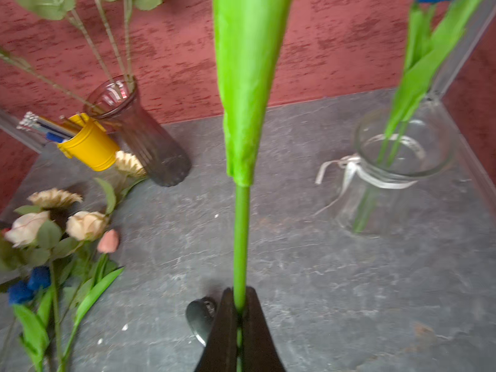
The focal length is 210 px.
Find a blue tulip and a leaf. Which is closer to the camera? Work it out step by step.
Blue tulip: pixel (20, 293), depth ≈ 40.8 cm
Leaf: pixel (109, 192), depth ≈ 48.2 cm
Comparison: 40.8 < 48.2
Closer to the camera: blue tulip
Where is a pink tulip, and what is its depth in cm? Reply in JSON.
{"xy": [109, 241], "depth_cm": 43.1}
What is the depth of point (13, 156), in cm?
68.9
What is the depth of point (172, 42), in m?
0.457
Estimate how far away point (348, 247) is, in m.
0.347
